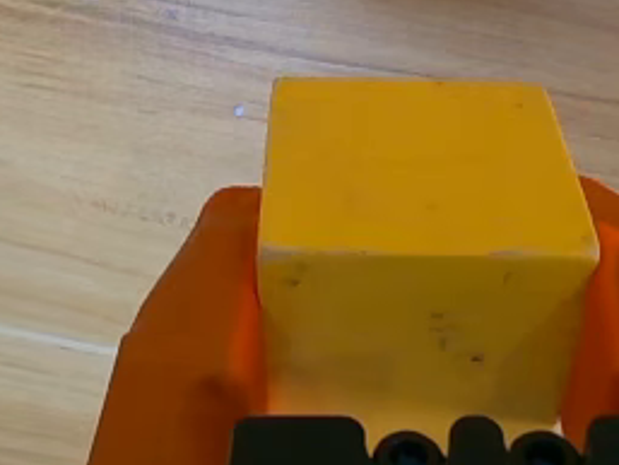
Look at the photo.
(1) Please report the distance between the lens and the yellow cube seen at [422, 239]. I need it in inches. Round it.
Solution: 4 in.
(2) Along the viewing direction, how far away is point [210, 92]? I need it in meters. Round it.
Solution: 0.23 m.
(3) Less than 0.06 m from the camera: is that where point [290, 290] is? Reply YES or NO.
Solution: NO.
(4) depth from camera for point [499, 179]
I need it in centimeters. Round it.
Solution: 12 cm.
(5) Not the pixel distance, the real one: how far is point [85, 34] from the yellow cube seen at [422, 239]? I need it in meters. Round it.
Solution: 0.14 m.
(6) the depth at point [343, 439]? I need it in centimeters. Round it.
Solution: 8 cm.
